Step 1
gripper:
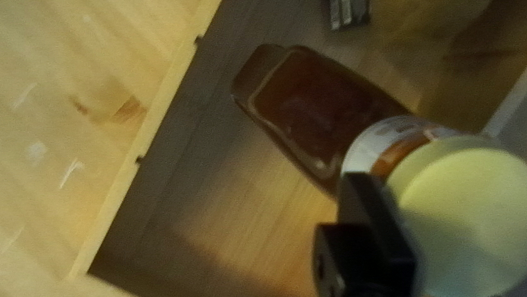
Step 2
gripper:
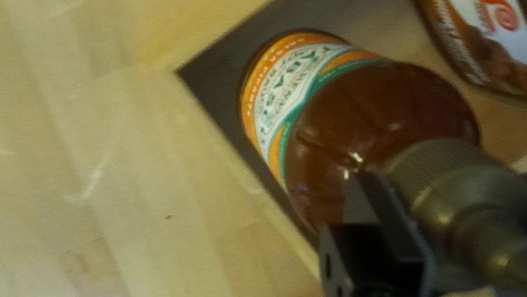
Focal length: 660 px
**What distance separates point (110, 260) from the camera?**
14 inches.

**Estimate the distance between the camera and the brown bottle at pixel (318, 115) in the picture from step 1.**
8 inches.

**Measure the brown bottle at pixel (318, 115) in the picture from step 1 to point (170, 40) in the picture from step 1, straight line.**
7 inches.

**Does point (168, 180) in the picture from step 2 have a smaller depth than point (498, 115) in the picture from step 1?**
No.

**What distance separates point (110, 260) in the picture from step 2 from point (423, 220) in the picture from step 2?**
10 inches.

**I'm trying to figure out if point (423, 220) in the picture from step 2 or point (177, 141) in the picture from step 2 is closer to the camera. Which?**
Point (423, 220) in the picture from step 2.

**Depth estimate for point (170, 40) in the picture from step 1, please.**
15 inches.

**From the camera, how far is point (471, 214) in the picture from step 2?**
6 inches.

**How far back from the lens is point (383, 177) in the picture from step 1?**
7 inches.

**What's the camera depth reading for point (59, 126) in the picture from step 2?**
13 inches.

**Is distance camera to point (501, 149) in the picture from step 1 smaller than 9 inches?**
Yes.

